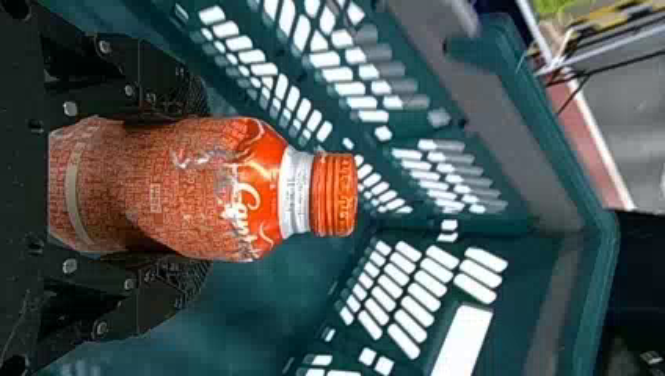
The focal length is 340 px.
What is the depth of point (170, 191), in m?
0.14
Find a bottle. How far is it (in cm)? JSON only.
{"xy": [199, 187], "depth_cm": 13.4}
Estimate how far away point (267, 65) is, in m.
0.27
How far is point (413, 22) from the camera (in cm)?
17.4
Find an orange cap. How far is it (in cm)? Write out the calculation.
Location: (333, 202)
Edges: (334, 154), (334, 235)
Span in pixels = 235 - 154 = 81 px
Actual span ≈ 3.5 cm
Distance from the camera = focal length × actual span / span in pixels = 340 × 3.5 / 81 = 14.7 cm
